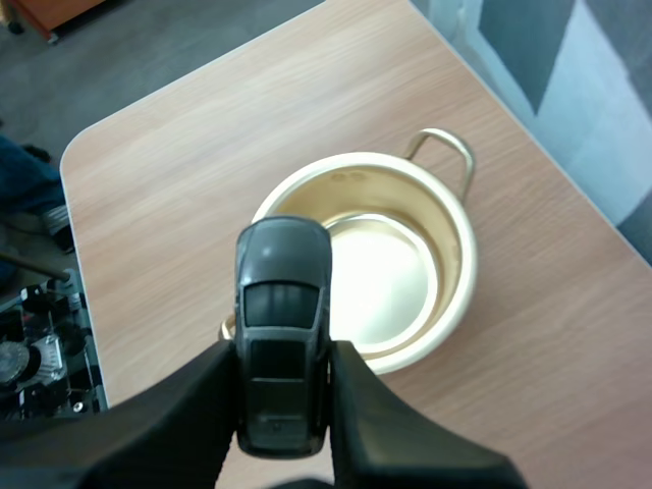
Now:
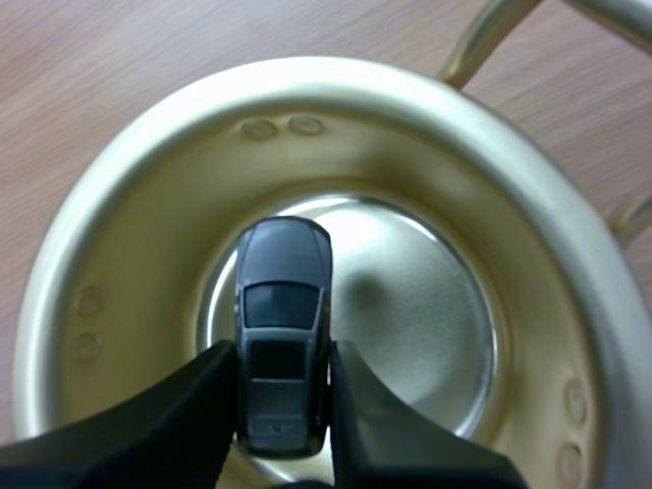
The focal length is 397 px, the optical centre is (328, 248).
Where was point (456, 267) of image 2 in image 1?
[416, 238]
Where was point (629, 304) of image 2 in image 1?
[461, 210]
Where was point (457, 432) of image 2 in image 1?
[424, 308]
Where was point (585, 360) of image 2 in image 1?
[453, 230]
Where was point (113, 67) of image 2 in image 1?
[243, 165]
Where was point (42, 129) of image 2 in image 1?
[200, 194]
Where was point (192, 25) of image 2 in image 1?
[286, 147]
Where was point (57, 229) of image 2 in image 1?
[261, 212]
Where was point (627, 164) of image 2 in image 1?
[479, 196]
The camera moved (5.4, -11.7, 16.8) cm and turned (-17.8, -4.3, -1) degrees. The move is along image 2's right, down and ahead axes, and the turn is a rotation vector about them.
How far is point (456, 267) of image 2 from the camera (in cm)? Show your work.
Match in image 1: (416, 238)
Lens distortion: small
With the camera's turn undone = (416, 238) rotated by (17.8, 4.3, 1) degrees = (456, 110)
Disparity in y = 110 - 267 = -157 px
Pixels from centre = 110 - 248 = -138 px
Depth = (focal length * move down - pixels from centre * move ahead) / disparity = (397 * (-11.7) - (-138) * 16.8) / (-157) = (-4644.9 - (-2318.4)) / (-157) = -2326.5 / (-157) = 14.8 cm
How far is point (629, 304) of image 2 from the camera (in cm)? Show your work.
Match in image 1: (461, 210)
Lens distortion: small
With the camera's turn undone = (461, 210) rotated by (17.8, 4.3, 1) degrees = (510, 77)
Disparity in y = 77 - 304 = -227 px
Pixels from centre = 77 - 248 = -171 px
Depth = (focal length * move down - pixels from centre * move ahead) / disparity = (397 * (-11.7) - (-171) * 16.8) / (-227) = (-4644.9 - (-2872.8)) / (-227) = -1772.1 / (-227) = 7.8 cm
